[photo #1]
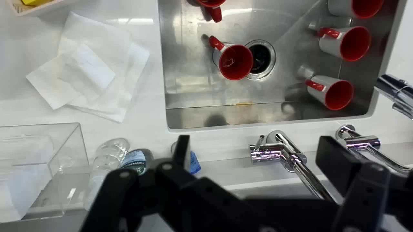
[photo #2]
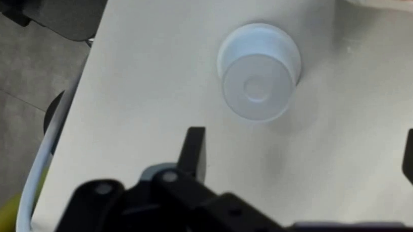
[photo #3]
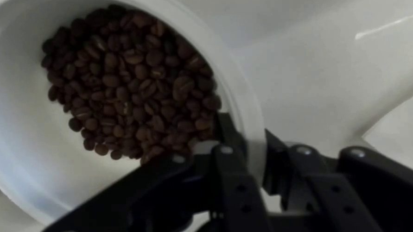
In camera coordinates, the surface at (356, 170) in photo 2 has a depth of 24cm.
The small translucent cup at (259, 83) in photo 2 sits 18cm from the camera.
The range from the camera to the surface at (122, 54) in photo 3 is 19cm.
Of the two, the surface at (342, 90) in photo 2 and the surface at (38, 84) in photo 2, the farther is the surface at (38, 84) in photo 2.
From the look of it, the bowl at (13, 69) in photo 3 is 18cm from the camera.
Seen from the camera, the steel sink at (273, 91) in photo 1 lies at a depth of 78cm.
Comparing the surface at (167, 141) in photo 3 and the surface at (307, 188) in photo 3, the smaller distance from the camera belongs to the surface at (307, 188) in photo 3.
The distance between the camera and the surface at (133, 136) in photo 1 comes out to 55cm.
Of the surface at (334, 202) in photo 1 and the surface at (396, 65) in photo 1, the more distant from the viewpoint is the surface at (396, 65) in photo 1.
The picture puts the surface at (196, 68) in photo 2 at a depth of 23cm.
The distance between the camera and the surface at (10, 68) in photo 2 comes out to 131cm.
